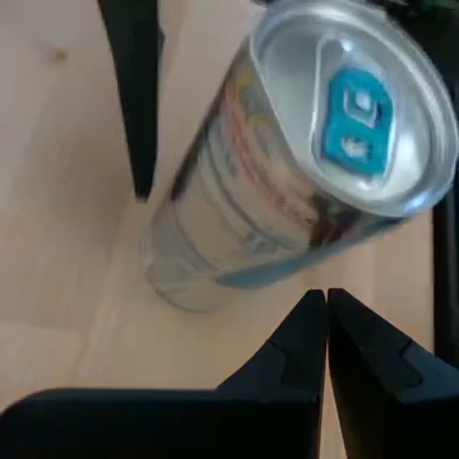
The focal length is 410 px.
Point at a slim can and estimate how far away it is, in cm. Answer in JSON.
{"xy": [321, 160], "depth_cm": 7.8}
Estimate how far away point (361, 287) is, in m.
0.239
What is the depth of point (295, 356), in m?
0.068
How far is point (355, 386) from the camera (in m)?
0.076
